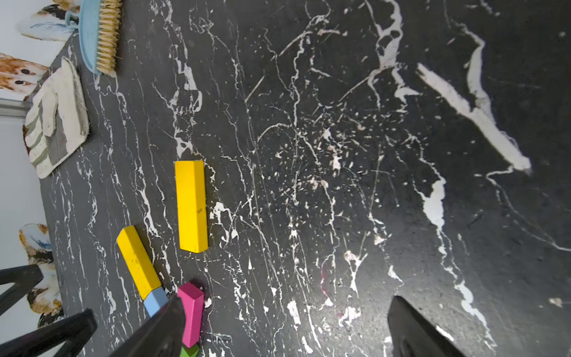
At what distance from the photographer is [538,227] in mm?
125

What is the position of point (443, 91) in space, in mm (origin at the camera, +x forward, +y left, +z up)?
(140, -97, 50)

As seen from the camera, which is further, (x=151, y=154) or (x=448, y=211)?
(x=151, y=154)

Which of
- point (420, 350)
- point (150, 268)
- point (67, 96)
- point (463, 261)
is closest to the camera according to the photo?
point (420, 350)

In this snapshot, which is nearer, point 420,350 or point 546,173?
point 420,350

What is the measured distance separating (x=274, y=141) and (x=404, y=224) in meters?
0.118

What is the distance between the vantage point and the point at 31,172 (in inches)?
21.59

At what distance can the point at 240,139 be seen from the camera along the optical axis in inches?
8.72

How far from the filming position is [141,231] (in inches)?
12.49

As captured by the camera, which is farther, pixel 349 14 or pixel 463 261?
pixel 349 14

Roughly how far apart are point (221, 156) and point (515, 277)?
0.772 feet

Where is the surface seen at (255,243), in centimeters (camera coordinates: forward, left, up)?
(22.3, 2.9, -5.8)

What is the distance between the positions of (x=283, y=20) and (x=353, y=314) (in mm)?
228

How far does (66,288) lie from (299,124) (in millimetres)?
582

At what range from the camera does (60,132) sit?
0.409m

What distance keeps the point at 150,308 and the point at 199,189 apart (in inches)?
6.67

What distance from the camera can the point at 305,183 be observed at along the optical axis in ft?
0.627

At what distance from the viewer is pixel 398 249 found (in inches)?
6.32

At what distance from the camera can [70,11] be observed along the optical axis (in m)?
0.366

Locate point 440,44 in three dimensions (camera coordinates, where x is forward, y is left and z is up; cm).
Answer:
(13.9, -9.5, 7.6)

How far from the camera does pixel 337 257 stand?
0.183 m

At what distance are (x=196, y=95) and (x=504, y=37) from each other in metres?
0.246

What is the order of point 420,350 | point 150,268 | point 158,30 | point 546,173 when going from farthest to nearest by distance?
point 150,268 > point 158,30 > point 546,173 > point 420,350
